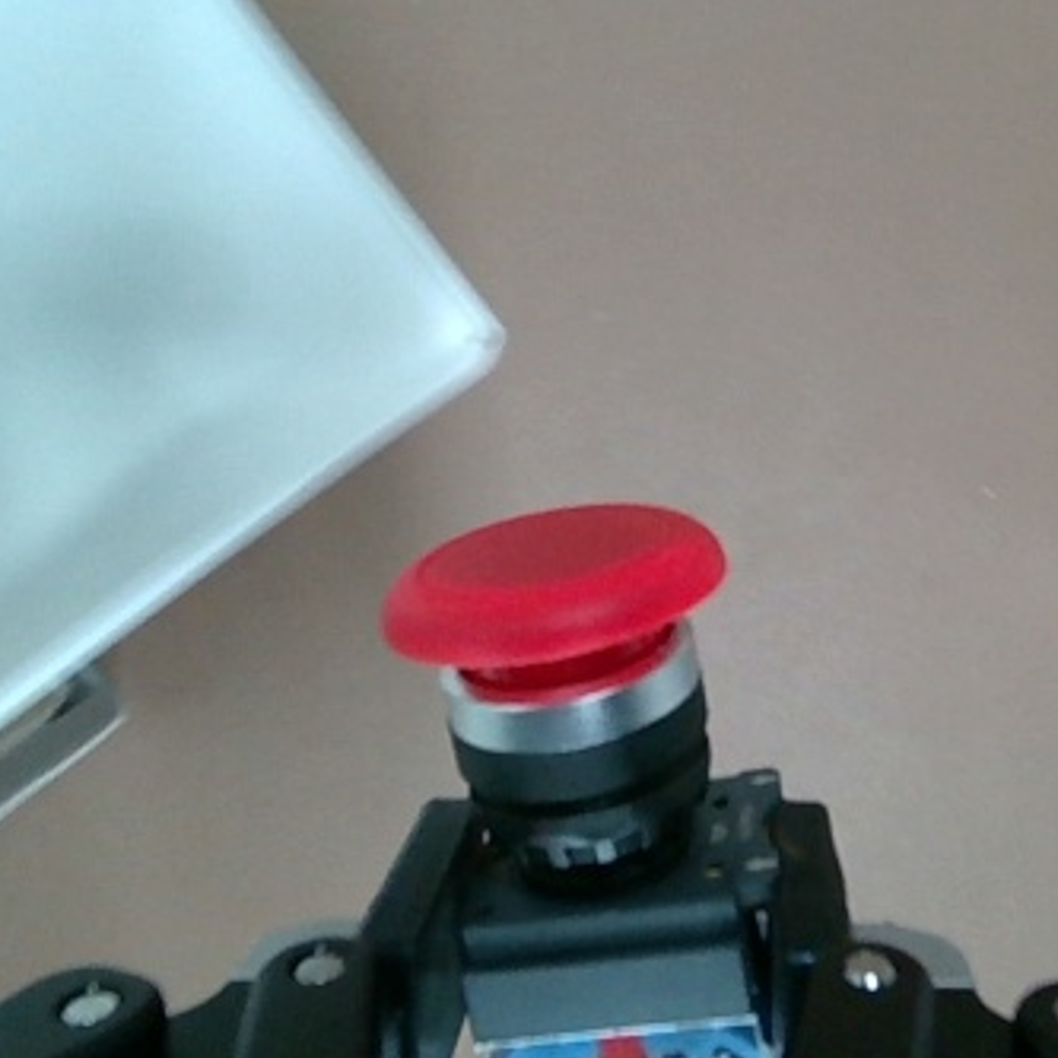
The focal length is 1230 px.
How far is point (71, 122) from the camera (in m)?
0.299
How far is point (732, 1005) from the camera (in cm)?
13.9
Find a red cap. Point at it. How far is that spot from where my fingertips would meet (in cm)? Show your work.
Where the fingertips would meet: at (632, 878), depth ~ 16.4 cm
Red cap: at (548, 602), depth ~ 13.9 cm
Ahead = object depth - fingertip depth = 13.9 - 16.4 = -2.5 cm
Right of the fingertips ~ -0.8 cm
Down from the fingertips ~ -4.0 cm
Distance = sqrt(ahead**2 + right**2 + down**2) = sqrt((-2.5)**2 + (-0.8)**2 + (-4.0)**2) = 4.8 cm
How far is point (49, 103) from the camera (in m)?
0.299
